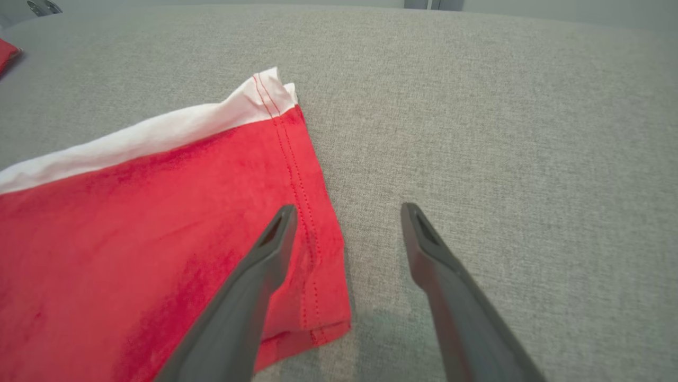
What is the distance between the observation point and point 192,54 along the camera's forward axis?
0.23 metres

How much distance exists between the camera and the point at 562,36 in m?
0.20

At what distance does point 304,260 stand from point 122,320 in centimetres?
9.0

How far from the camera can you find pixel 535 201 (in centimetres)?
13.9

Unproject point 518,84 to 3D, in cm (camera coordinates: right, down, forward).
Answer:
(12.4, -7.4, 17.9)

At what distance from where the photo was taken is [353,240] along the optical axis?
138mm

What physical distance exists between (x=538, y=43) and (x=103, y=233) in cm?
32.4

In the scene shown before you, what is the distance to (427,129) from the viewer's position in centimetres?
16.6

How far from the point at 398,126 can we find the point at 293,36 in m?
0.14

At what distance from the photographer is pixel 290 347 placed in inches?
4.66

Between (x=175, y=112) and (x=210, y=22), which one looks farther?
(x=210, y=22)

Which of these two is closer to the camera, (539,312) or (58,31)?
(539,312)

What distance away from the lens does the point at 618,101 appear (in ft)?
0.55

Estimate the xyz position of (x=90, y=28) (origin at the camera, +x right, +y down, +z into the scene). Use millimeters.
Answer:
(-284, -185, 280)

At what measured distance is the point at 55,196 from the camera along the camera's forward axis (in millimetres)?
150

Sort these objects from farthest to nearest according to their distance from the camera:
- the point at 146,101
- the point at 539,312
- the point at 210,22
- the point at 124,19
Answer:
1. the point at 124,19
2. the point at 210,22
3. the point at 146,101
4. the point at 539,312

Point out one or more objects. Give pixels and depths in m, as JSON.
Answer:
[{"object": "leg hem", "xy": [312, 254], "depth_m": 0.128}, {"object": "red cloth", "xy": [132, 223], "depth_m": 0.141}]

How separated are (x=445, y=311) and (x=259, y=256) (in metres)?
0.05
